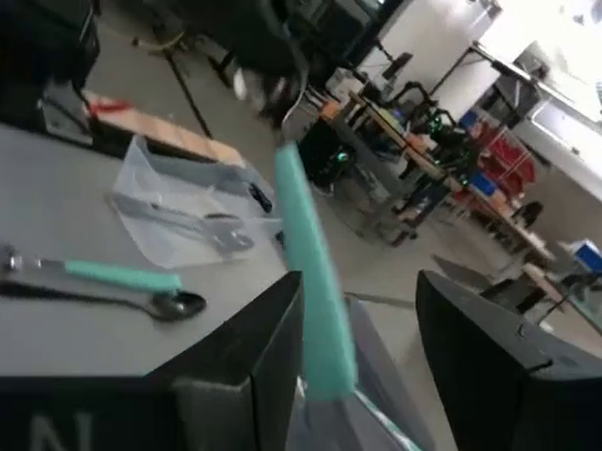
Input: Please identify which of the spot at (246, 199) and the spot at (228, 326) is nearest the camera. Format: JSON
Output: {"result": "spot at (228, 326)"}
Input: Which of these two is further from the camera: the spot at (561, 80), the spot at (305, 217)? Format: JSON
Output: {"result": "spot at (561, 80)"}
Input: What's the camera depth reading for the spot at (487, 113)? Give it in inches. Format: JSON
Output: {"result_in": 192}
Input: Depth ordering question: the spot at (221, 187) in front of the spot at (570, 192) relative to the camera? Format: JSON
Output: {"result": true}
